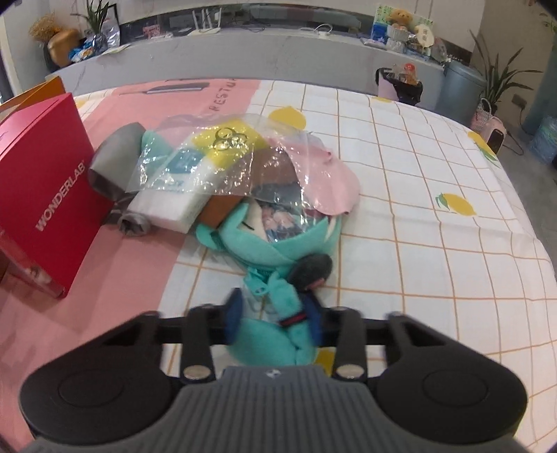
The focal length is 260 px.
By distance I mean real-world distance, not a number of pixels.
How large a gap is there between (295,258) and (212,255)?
64 mm

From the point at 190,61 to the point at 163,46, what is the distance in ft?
0.731

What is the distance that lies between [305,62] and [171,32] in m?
0.953

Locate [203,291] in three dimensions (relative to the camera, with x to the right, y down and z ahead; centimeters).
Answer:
(-4.9, 3.7, 16.6)

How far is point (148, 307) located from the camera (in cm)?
15.6

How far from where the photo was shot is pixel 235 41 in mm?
1174

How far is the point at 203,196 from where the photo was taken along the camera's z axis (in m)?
0.165

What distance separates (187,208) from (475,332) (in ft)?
0.755

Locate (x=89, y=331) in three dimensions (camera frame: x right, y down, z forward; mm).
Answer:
(-133, 68, 141)

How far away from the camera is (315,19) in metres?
1.200

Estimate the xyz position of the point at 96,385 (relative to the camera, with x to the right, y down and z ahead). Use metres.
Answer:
(-0.046, 0.038, 0.047)

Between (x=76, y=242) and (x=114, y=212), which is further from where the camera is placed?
(x=114, y=212)

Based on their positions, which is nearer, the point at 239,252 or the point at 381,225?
the point at 239,252

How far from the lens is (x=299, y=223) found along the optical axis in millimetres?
159

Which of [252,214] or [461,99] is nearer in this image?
[252,214]

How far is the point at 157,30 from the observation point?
1.280m

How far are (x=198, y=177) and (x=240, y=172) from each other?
0.092ft

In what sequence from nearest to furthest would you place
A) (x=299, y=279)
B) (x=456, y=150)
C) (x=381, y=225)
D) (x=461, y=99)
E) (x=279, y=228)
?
(x=299, y=279) → (x=279, y=228) → (x=381, y=225) → (x=456, y=150) → (x=461, y=99)

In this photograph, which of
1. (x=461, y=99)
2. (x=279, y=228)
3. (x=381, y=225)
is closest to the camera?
(x=279, y=228)

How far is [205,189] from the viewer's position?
0.539 feet

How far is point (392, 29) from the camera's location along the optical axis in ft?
3.464

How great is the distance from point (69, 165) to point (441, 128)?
459 millimetres

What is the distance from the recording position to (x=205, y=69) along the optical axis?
132.9cm
